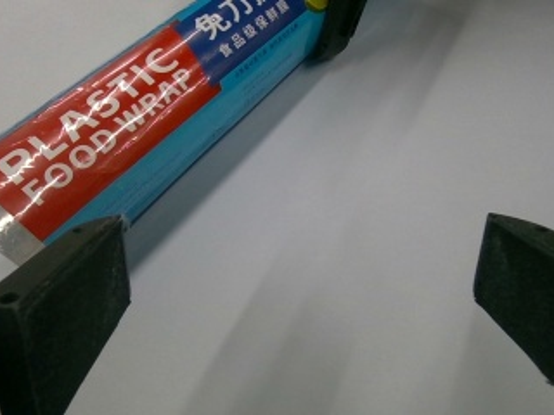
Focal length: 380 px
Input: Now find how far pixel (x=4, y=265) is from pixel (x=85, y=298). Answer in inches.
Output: 5.2 inches
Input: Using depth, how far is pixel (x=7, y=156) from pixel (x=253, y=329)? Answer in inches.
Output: 4.4 inches
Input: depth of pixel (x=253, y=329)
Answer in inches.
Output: 5.8 inches
